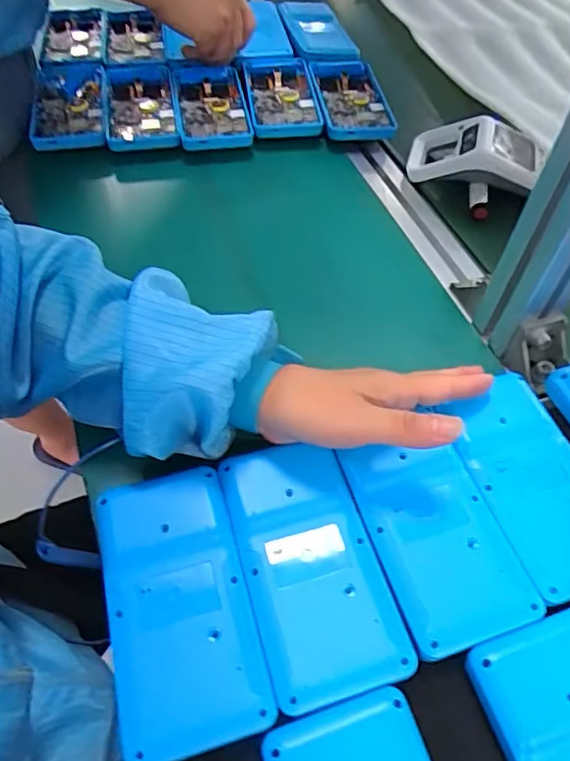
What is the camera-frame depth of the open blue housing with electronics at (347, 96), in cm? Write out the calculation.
Edges: (309, 63), (393, 135)
Real size parallel to the image plane ≈ 12.2 cm
Size in the image = √((393 − 309)² + (135 − 63)²) = 111 px
Focal length ≈ 560 px
Depth = focal length × real size / size in the image = 560 × 12.2 / 111 = 61.5 cm
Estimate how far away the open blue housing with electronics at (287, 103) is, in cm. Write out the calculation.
Edges: (292, 58), (292, 139)
Real size parallel to the image plane ≈ 8.9 cm
Size in the image = 139 − 58 = 81 px
Depth = focal length × real size / size in the image = 560 × 8.9 / 81 = 61.5 cm
